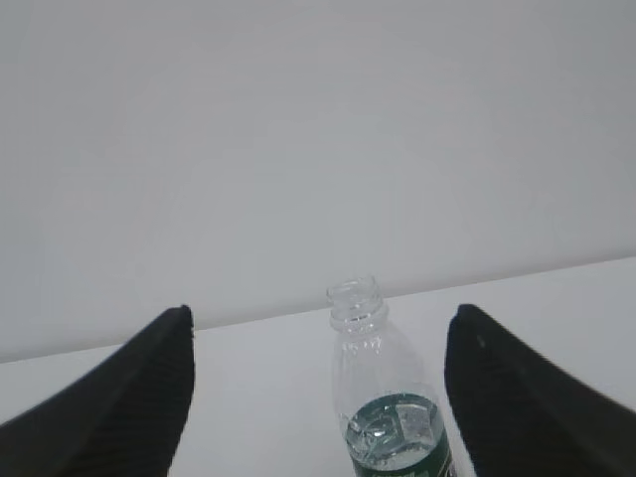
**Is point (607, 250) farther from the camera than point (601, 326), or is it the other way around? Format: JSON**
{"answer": "point (607, 250)"}

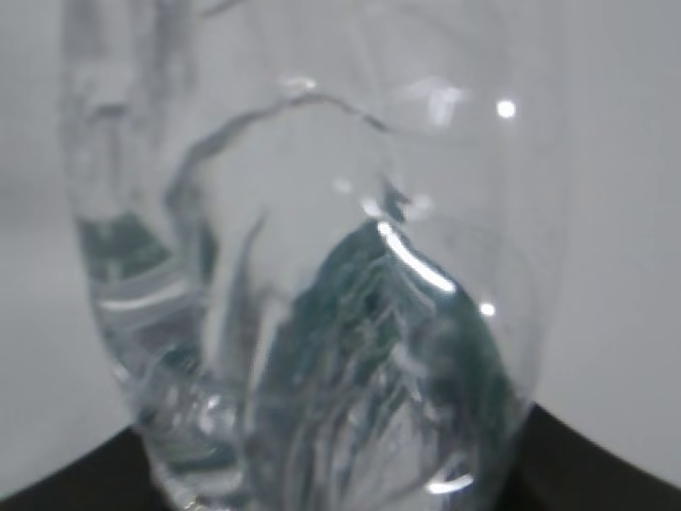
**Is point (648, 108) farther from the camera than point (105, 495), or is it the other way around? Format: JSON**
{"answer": "point (648, 108)"}

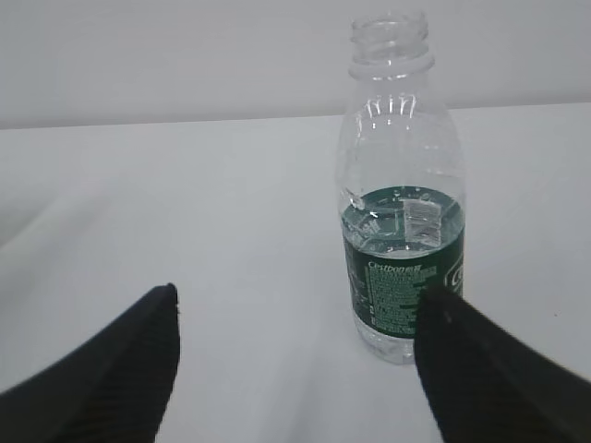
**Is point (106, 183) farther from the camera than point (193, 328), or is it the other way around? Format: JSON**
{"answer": "point (106, 183)"}

